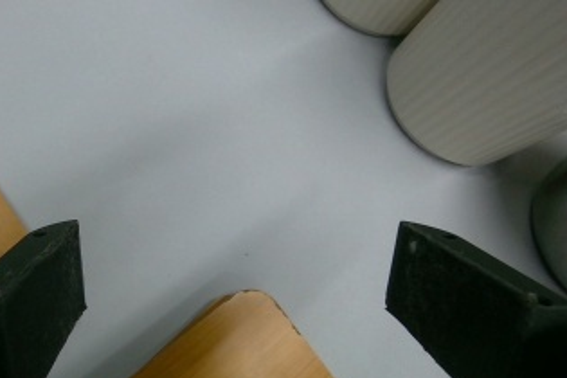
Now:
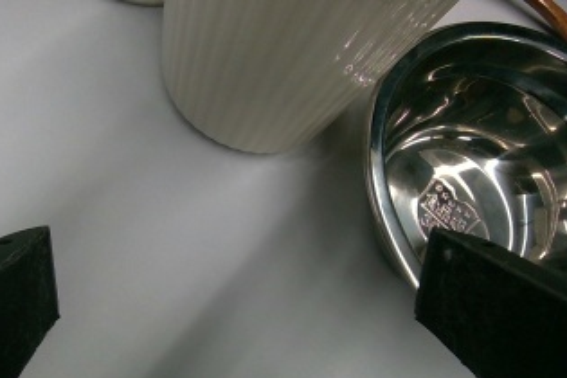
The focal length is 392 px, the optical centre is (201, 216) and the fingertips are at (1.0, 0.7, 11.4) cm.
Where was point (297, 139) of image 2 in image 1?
[484, 157]
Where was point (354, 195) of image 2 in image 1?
[519, 213]
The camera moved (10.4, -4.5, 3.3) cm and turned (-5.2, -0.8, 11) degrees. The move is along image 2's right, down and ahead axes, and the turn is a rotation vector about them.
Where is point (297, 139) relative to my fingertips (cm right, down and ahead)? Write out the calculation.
In image 1: (484, 157)
Lens distortion: small
With the camera's turn undone = (484, 157) rotated by (5.2, 0.8, -11) degrees = (479, 64)
Shift in x = 479 - 297 = 182 px
Pixels from centre = 479 - 201 = 278 px
Depth = (focal length * move right - pixels from centre * move ahead) / shift = (392 * 10.4 - 278 * 3.3) / 182 = (4076.8 - 917.4) / 182 = 3159.4 / 182 = 17.4 cm
Right of the camera = (x - centre x) * depth / focal length = (297 - 201) * 17.4 / 392 = 4.3 cm
Down from the camera = (y - centre y) * depth / focal length = (139 - 216) * 17.4 / 392 = -3.4 cm
From the fingertips = (right, down, depth) - fingertips = (4.3, -3.4, 17.4) - (1.0, 0.7, 11.4) = (3.3, -4.1, 6.0) cm
Between the fingers? no
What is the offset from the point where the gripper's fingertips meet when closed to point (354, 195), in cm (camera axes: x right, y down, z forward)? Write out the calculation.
In image 1: (519, 213)
Lens distortion: small
With the camera's turn undone = (519, 213) rotated by (5.2, 0.8, -11) degrees = (522, 114)
Shift in x = 522 - 354 = 168 px
Pixels from centre = 522 - 201 = 321 px
Depth = (focal length * move right - pixels from centre * move ahead) / shift = (392 * 10.4 - 321 * 3.3) / 168 = (4076.8 - 1059.3) / 168 = 3017.5 / 168 = 18.0 cm
Right of the camera = (x - centre x) * depth / focal length = (354 - 201) * 18.0 / 392 = 7.0 cm
Down from the camera = (y - centre y) * depth / focal length = (195 - 216) * 18.0 / 392 = -1.0 cm
From the fingertips = (right, down, depth) - fingertips = (7.0, -1.0, 18.0) - (1.0, 0.7, 11.4) = (6.0, -1.7, 6.6) cm
Between the fingers? no
